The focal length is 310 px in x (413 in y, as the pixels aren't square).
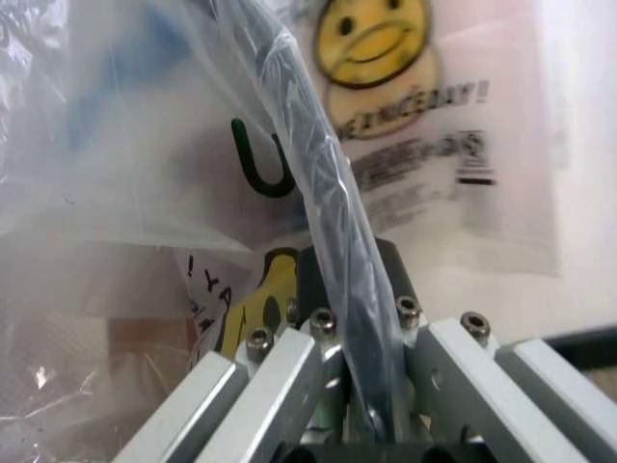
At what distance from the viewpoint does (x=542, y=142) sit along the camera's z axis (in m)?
0.25

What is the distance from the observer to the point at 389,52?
0.31 meters

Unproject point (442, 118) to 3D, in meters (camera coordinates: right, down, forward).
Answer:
(0.136, -0.086, 0.307)

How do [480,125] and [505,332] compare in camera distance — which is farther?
[505,332]

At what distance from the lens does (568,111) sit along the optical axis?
1.009ft

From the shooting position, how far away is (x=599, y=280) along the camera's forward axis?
0.36 metres

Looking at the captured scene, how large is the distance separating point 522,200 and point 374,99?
0.16 meters

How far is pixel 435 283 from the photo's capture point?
1.318 feet

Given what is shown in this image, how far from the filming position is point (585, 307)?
37.3 cm

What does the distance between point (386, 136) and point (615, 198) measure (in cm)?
24.4

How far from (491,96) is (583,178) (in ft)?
0.51

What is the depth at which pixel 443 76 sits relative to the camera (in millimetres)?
288

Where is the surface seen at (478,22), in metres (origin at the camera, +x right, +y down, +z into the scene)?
(0.137, -0.125, 0.244)

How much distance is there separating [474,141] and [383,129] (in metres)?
0.09

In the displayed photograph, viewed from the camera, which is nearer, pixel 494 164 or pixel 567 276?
pixel 494 164

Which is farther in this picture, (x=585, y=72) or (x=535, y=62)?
(x=585, y=72)

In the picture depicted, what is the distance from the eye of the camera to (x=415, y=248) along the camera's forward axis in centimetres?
38.7

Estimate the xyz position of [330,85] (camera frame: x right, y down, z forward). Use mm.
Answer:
(26, -117, 327)

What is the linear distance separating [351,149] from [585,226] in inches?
10.47

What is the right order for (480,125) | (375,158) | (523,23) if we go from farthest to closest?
(375,158) > (480,125) > (523,23)

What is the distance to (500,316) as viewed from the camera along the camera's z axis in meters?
0.40

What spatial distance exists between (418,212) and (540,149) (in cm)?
13.1

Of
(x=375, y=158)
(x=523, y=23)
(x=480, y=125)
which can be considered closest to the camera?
(x=523, y=23)
